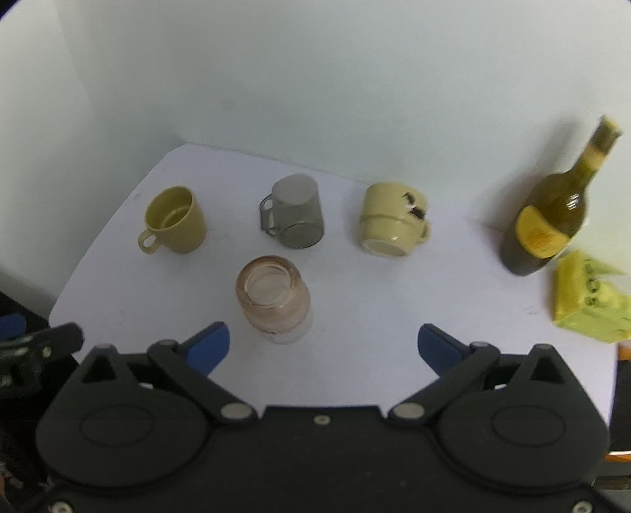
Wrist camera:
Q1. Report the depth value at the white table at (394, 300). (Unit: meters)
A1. 0.377 meters.

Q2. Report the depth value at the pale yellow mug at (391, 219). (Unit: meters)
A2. 0.349 meters.

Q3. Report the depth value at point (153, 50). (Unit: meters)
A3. 0.342 meters.

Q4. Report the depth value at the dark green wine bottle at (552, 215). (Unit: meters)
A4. 0.271 meters.

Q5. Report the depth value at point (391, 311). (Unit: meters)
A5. 0.369 meters.

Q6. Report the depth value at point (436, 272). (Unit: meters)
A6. 0.401 meters.

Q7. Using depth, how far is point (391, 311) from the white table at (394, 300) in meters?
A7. 0.017 meters.

